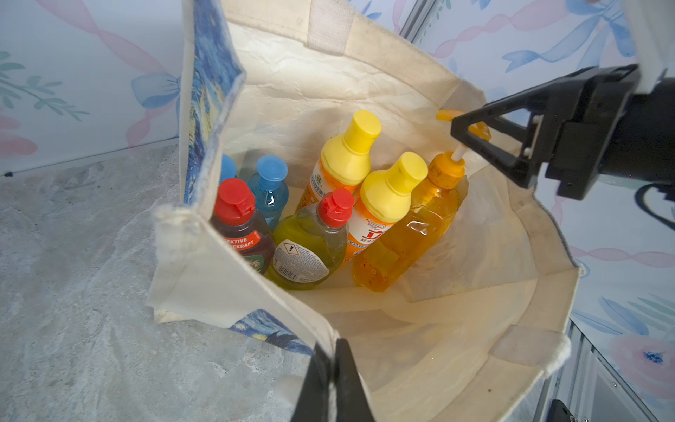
Seen from the camera, pixel x=535, y=278 lies at a depth of 0.222 m.
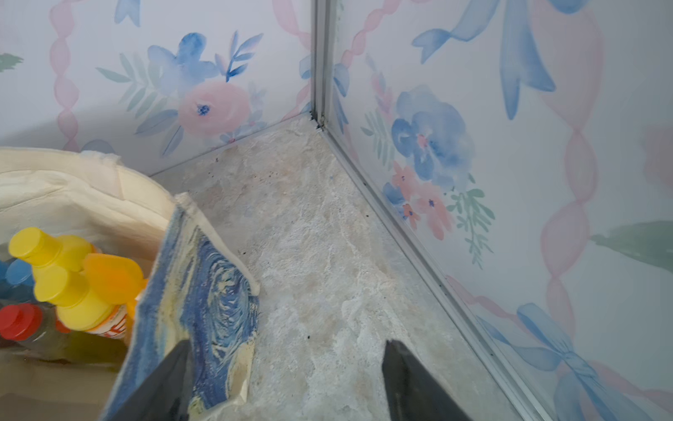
Seen from the camera, pixel x=508, y=228 lies at a depth of 0.377 m.
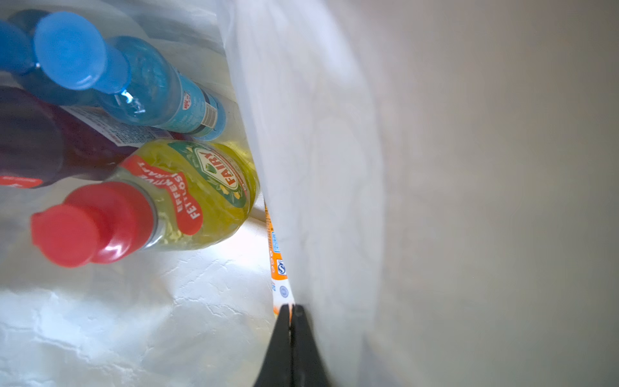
Seen from the camera, pixel x=191, y=171 lies at a depth of 0.146 m.
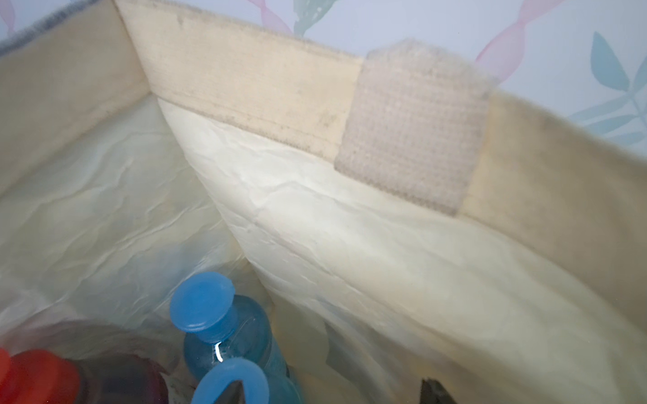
Seen from the camera, pixel x=36, y=198 lies at a depth of 0.110 m.
